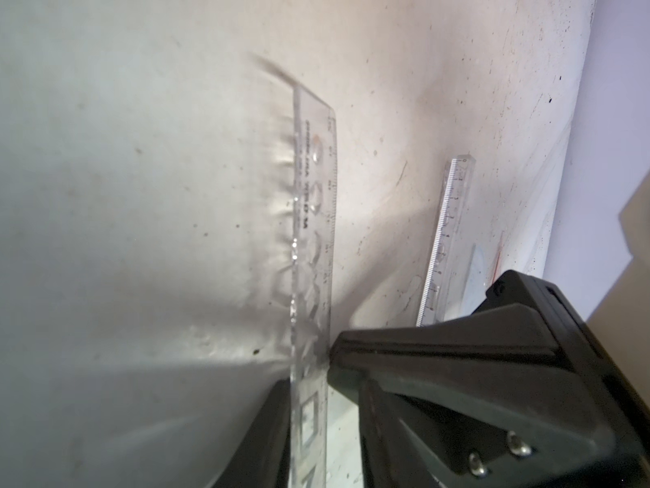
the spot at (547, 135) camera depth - 0.349 meters
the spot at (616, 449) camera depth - 0.086 meters
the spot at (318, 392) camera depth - 0.107 meters
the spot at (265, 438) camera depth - 0.069 meters
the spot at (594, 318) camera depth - 0.119 meters
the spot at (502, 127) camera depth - 0.212 meters
